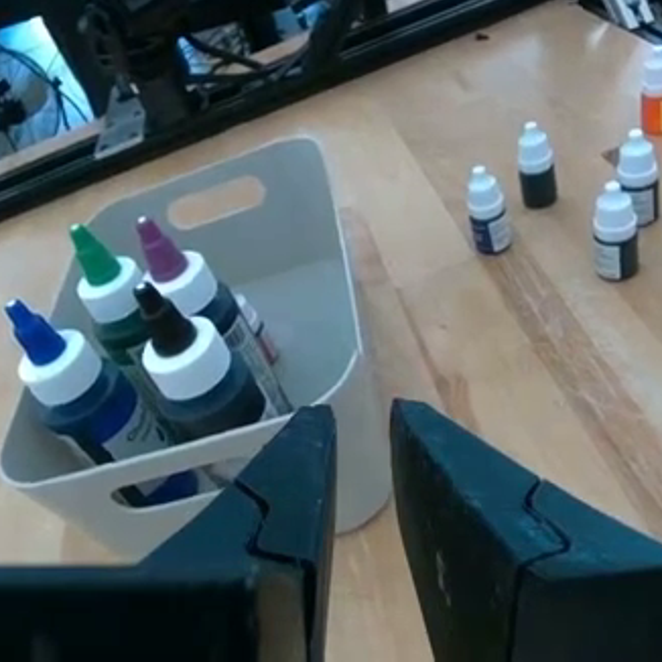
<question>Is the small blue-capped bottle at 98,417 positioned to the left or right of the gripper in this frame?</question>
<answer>Left</answer>
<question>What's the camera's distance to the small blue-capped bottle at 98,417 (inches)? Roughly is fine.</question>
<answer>9 in</answer>
